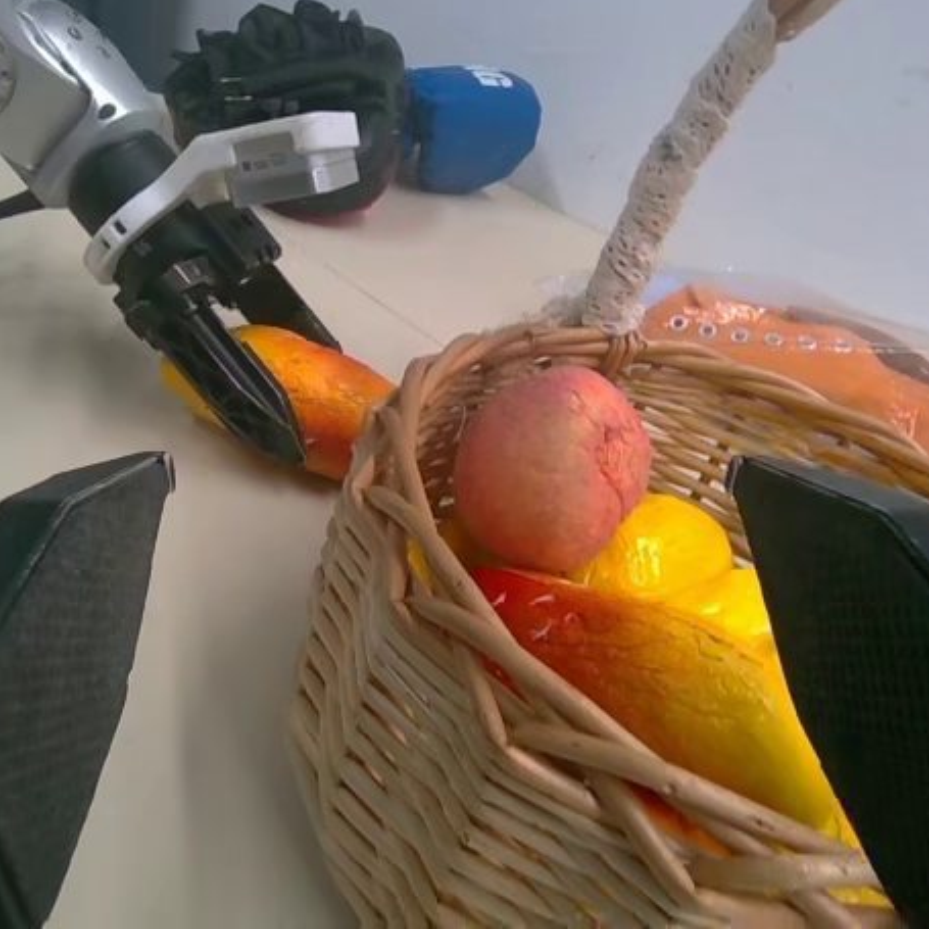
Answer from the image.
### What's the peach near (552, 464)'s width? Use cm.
6.3 cm.

